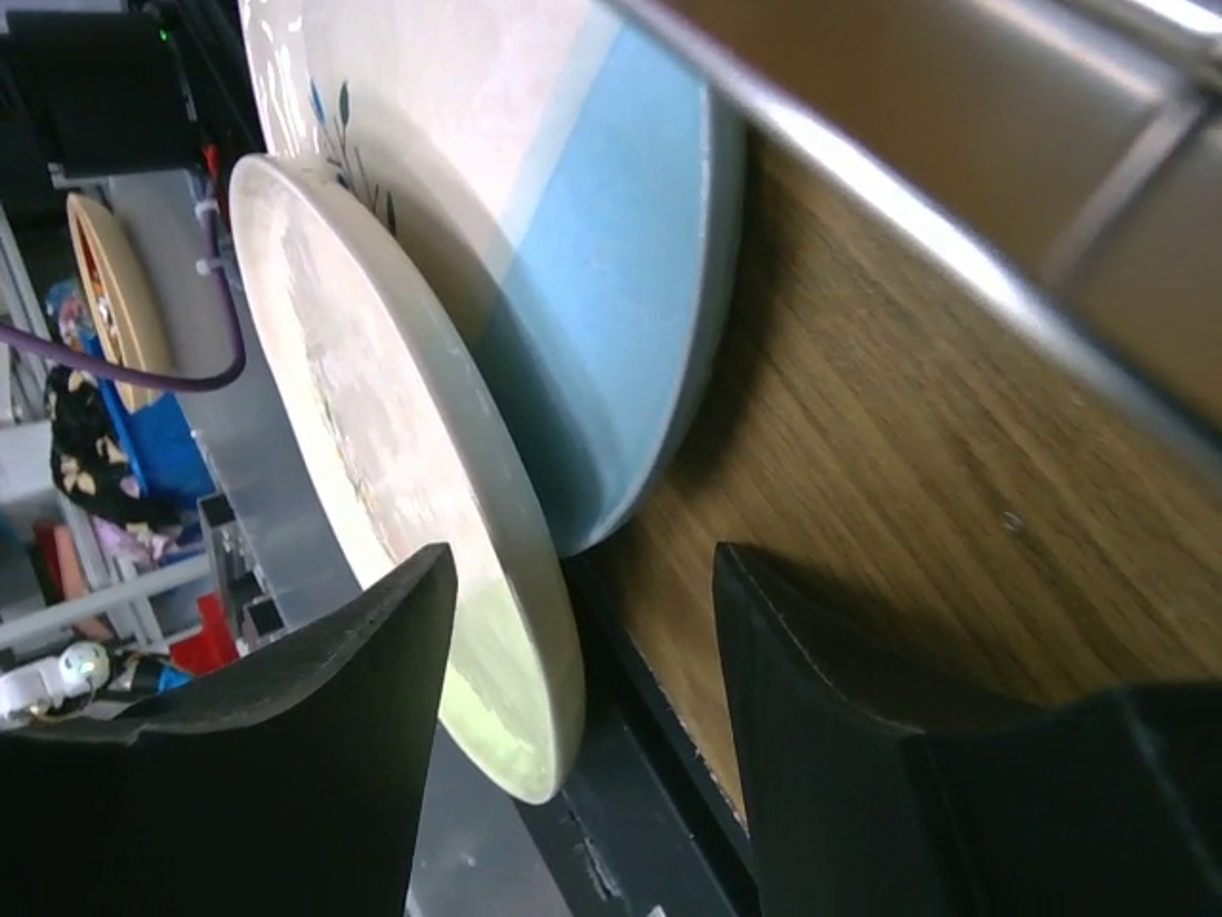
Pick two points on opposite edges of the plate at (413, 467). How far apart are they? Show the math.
True span ≈ 17.3 cm
Opposite edges: (276, 163), (559, 785)
Span in pixels = √((559 − 276)² + (785 − 163)²) = 683 px
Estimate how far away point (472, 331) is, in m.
0.186
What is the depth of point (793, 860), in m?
0.088
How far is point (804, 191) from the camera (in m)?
0.109
